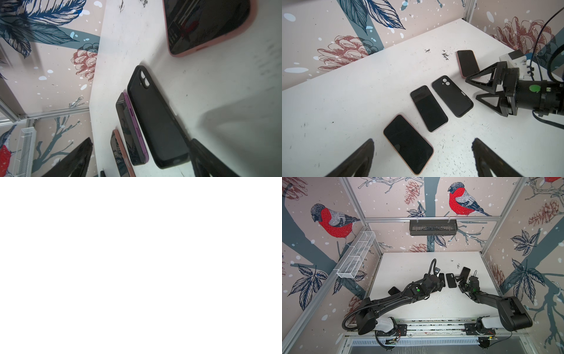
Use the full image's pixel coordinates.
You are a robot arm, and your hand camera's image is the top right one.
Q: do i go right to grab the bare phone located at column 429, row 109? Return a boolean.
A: true
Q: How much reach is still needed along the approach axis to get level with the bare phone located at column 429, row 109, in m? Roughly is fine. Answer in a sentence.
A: Depth-wise, along the approach, the bare phone located at column 429, row 109 lies in front of the fingers by 0.20 m.
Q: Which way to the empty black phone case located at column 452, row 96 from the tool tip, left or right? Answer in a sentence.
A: To center on the empty black phone case located at column 452, row 96, the arm must translate right.
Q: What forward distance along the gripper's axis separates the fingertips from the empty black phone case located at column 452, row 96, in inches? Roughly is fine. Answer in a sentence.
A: Along the tool axis, the empty black phone case located at column 452, row 96 sits beyond the tool tip by 9 in.
